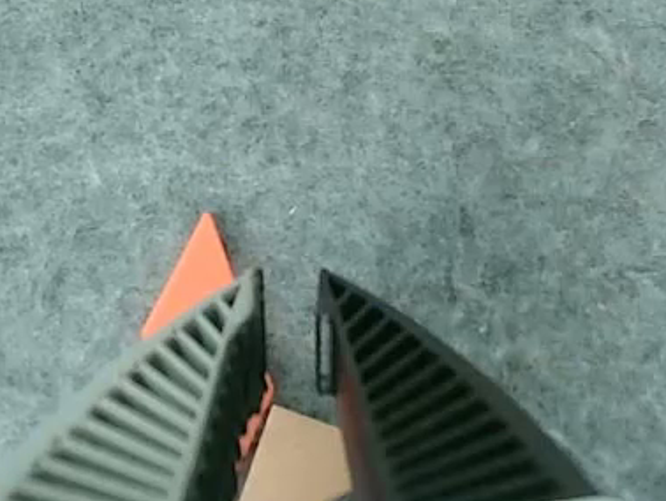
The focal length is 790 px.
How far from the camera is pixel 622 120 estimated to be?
224 millimetres

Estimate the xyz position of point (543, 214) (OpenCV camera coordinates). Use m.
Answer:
(0.057, -0.010, 0.213)

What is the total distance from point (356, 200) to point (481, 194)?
3.4 cm

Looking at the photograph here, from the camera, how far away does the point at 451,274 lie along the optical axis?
206mm

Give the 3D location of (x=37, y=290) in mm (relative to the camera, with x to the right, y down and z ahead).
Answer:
(-72, 9, 198)

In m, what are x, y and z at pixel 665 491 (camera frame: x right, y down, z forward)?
(0.079, 0.057, 0.193)

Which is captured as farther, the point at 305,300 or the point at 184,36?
the point at 184,36

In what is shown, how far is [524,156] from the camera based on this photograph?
21.8 cm

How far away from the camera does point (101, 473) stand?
0.091 m

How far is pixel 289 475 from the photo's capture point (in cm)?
18.0

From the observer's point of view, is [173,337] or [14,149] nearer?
[173,337]

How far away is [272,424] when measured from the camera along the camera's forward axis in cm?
18.2

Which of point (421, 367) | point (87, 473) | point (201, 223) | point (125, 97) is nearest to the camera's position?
point (87, 473)

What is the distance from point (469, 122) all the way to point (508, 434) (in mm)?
143

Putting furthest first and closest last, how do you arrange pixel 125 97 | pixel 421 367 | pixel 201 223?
1. pixel 125 97
2. pixel 201 223
3. pixel 421 367

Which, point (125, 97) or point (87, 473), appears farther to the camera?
point (125, 97)

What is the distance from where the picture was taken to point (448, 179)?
0.704 feet

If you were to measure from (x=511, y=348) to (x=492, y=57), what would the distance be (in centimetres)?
8.5

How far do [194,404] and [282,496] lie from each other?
8.5cm

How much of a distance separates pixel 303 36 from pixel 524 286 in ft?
0.308

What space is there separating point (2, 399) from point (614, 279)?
0.503ft

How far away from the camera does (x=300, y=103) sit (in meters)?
0.220

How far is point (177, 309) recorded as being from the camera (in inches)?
7.42
